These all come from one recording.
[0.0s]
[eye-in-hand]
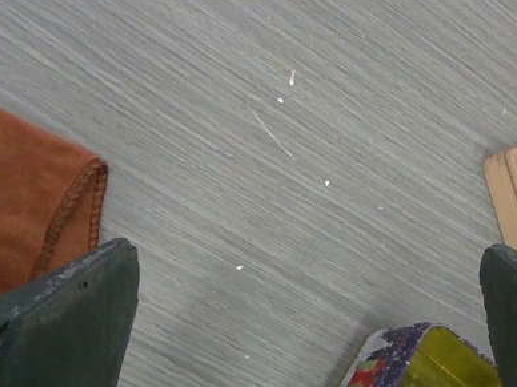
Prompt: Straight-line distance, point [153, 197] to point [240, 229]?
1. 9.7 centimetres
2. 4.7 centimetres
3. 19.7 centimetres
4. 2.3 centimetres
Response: 2

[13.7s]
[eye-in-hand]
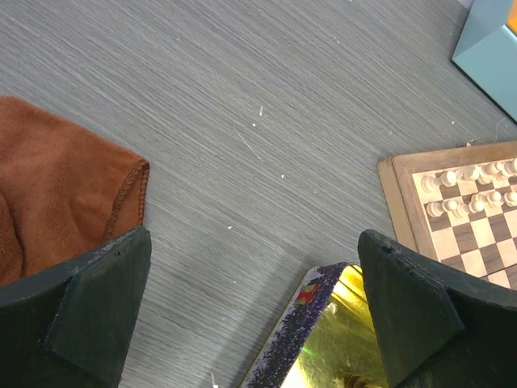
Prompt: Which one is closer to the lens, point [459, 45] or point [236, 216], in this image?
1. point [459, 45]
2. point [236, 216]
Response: 2

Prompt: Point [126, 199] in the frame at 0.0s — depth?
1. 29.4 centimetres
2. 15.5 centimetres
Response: 1

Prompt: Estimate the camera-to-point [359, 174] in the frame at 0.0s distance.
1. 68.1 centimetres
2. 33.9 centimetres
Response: 2

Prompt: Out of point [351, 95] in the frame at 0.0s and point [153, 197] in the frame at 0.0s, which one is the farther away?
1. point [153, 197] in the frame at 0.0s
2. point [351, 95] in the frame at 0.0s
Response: 2

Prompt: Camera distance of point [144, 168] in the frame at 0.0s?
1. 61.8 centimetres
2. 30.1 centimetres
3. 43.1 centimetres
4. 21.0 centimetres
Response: 2

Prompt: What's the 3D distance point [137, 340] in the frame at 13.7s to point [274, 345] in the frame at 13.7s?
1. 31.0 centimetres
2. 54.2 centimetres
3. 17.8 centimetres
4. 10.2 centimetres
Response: 4

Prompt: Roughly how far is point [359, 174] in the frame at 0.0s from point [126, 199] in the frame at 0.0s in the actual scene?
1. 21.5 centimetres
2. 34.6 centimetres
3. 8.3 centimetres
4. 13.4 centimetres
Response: 4

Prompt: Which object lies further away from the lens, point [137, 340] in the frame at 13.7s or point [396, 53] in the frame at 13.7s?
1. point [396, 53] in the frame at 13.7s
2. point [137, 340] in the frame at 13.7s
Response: 1

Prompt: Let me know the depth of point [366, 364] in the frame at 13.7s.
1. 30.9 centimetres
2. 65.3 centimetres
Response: 1

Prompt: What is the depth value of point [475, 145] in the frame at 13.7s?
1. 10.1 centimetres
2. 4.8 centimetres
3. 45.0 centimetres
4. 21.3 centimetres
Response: 3

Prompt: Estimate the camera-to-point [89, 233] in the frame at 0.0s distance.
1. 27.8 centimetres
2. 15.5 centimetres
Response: 1

